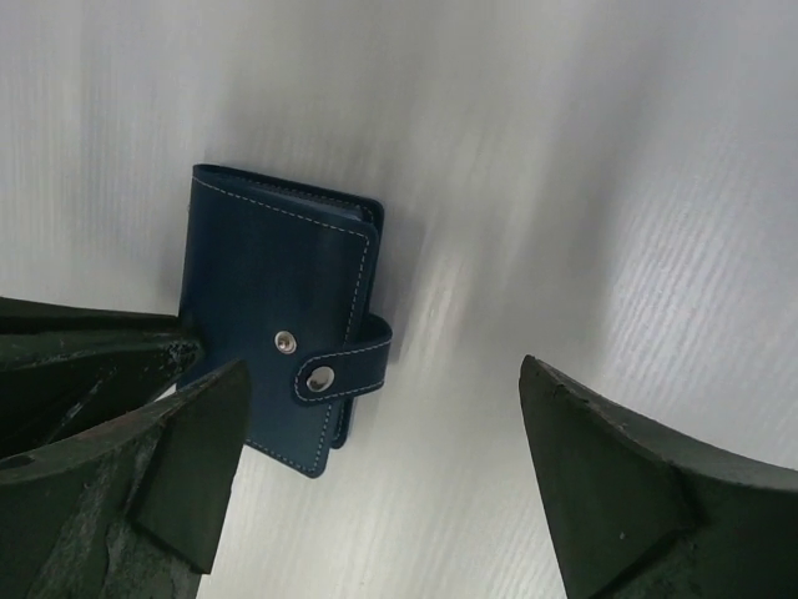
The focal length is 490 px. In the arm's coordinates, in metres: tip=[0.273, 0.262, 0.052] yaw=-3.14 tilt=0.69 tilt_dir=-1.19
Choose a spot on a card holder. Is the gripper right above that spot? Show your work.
Card holder: pixel (281, 252)
Going straight down, the gripper lands at: (417, 333)
Gap right in the image ≈ -0.045 m
Gap up in the image ≈ 0.031 m
Image right, in the arm's axes = (cos(yaw), sin(yaw)) = (cos(-3.14), sin(-3.14)) = (-1.000, -0.002)
Image up, in the arm's axes = (-sin(yaw), cos(yaw)) = (0.002, -1.000)
Move = gap right * image right + gap up * image up = -0.045 * (-1.000, -0.002) + 0.031 * (0.002, -1.000) = (0.045, -0.031) m
Target = tip + move = (0.273, 0.262) + (0.045, -0.031) = (0.318, 0.231) m
Distance to move = sqrt(0.045^2 + (-0.031)^2) = 0.055 m
Lined up (within 0.02 m)? 0.055 >= 0.02, so no
